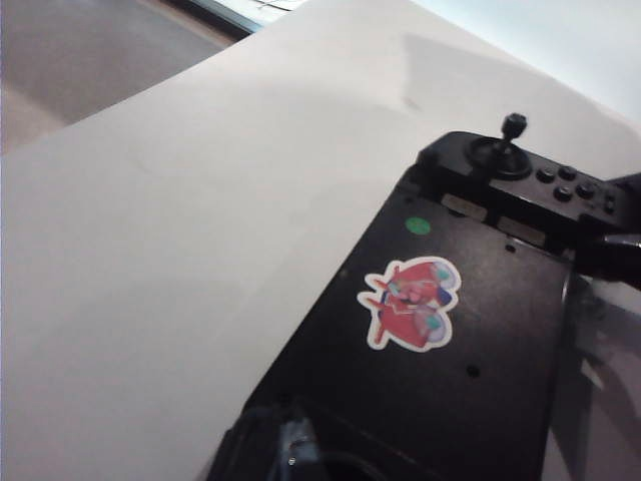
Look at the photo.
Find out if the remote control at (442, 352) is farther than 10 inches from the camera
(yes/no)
No.

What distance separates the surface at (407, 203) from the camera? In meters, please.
Maybe 0.196 meters.

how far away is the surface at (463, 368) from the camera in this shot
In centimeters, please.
About 14.5 centimeters from the camera.

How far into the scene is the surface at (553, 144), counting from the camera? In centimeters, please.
31.9 centimeters.

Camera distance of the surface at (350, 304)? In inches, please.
The camera is 6.0 inches from the surface at (350, 304).

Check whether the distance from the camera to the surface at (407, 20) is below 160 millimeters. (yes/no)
No.

